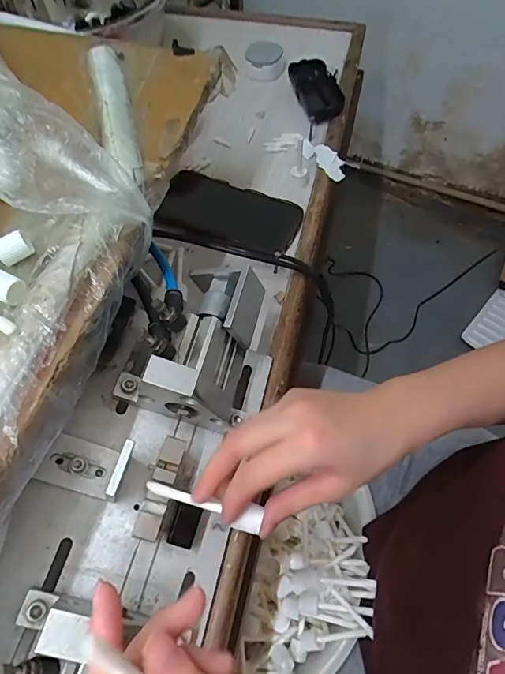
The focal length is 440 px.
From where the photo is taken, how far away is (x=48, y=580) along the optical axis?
0.976 feet

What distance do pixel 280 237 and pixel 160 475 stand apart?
0.298 m

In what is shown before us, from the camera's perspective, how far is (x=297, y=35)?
0.727 metres

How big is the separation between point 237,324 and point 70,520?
18.6 cm

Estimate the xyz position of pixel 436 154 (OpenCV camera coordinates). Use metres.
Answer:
(0.611, -0.606, 1.473)

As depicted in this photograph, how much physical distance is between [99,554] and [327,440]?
0.612 ft

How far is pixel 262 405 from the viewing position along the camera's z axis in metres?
0.394

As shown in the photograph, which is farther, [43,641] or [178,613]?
[43,641]

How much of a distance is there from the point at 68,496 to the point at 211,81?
0.363m

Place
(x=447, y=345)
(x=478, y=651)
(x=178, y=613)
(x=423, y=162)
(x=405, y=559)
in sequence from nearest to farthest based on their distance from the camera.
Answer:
(x=178, y=613), (x=478, y=651), (x=405, y=559), (x=447, y=345), (x=423, y=162)

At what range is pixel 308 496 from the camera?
0.911ft

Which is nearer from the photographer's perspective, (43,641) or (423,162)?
(43,641)

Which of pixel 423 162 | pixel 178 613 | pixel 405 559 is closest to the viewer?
pixel 178 613

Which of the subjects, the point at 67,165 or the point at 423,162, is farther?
the point at 423,162

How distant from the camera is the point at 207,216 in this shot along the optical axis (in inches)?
20.31

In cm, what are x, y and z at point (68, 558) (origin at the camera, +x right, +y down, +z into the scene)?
(-12.8, 15.3, 30.8)

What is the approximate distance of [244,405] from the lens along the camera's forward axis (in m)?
0.388

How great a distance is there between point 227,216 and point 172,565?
1.180 feet

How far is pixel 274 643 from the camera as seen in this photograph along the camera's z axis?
47.7 cm

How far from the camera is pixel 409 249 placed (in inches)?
59.19

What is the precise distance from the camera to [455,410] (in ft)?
0.946

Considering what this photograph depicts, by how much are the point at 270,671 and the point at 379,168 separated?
154.3 cm

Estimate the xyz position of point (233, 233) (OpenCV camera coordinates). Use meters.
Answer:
(-0.022, -0.119, 0.510)
